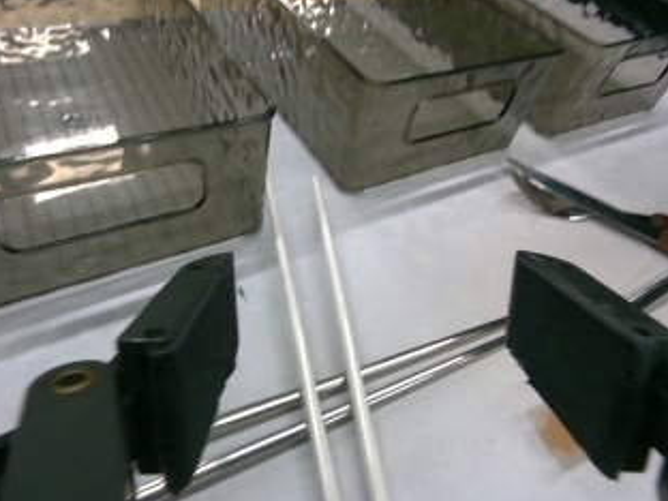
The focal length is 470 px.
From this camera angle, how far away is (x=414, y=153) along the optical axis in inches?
11.25

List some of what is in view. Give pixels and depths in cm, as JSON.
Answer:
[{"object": "crossed chopsticks", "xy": [294, 315], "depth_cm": 22.3}]

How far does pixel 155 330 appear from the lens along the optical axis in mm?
70

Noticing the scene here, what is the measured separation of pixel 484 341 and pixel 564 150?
0.201 meters

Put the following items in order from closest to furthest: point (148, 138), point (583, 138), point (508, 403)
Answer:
point (148, 138)
point (508, 403)
point (583, 138)

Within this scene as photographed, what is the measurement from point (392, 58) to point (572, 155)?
0.171 metres

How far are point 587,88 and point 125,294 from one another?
33.6 cm

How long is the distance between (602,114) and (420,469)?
1.092ft

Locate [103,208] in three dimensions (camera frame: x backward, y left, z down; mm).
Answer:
(-245, 121, -22)

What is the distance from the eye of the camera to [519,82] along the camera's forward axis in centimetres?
28.6

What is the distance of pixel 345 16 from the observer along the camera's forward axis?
44.8 centimetres

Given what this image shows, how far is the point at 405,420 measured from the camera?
20.0 cm

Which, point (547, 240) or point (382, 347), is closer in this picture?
point (382, 347)

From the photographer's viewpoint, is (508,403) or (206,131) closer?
(206,131)

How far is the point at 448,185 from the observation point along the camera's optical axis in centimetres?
30.8

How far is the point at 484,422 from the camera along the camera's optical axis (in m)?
0.204

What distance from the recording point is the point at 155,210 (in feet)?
0.810

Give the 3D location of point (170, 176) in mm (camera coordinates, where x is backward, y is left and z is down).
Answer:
(-266, 94, -42)
